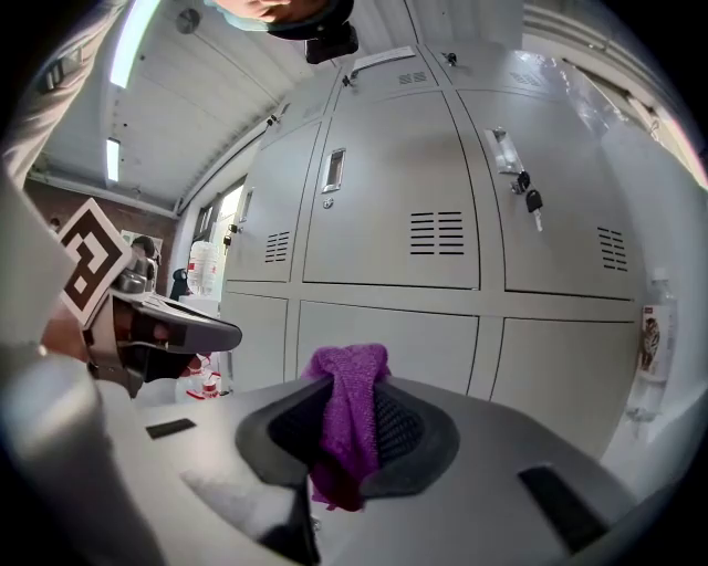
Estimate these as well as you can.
Work out how far pixel (257, 286) is from the camera's viewpoint.
(A) 17.1 cm (B) 8.8 cm (C) 4.5 cm (D) 33.3 cm
-> (D) 33.3 cm
Depth estimate for pixel (222, 166), please.
(A) 102.5 cm (B) 165.0 cm
-> (B) 165.0 cm
Distance, pixel (257, 286) to pixel (370, 205)?
(A) 28.1 cm (B) 14.1 cm
-> (A) 28.1 cm
What distance is pixel (370, 205) from the camera at?
(A) 14.1 cm (B) 24.5 cm (C) 42.6 cm
-> (B) 24.5 cm
Tell me: pixel (292, 350) or pixel (374, 296), which is nearer the camera?
(A) pixel (374, 296) (B) pixel (292, 350)
-> (A) pixel (374, 296)
Identify whichever of pixel (387, 148) and pixel (386, 415) lies farther from the camera.
(A) pixel (387, 148) (B) pixel (386, 415)
-> (A) pixel (387, 148)
What's the length of the vector from pixel (386, 415) to pixel (292, 350)?
(A) 47.8 cm (B) 33.5 cm (C) 23.5 cm
-> (C) 23.5 cm
